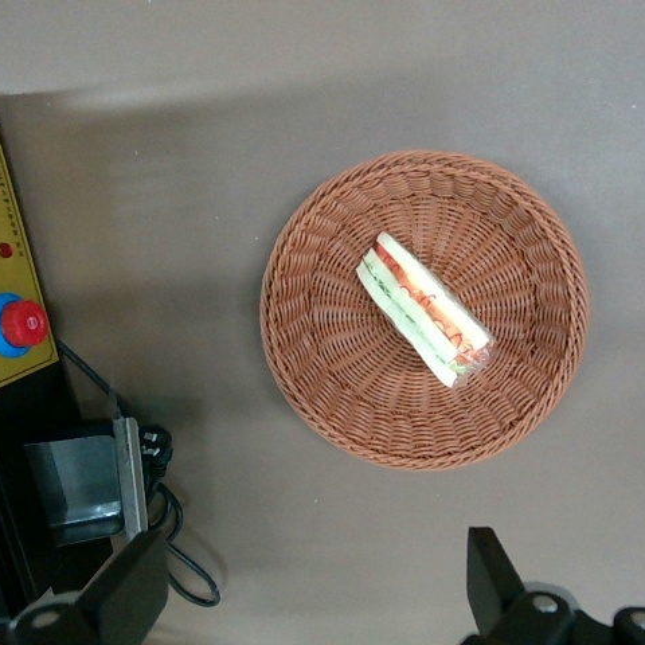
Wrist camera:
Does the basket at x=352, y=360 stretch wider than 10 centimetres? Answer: Yes.
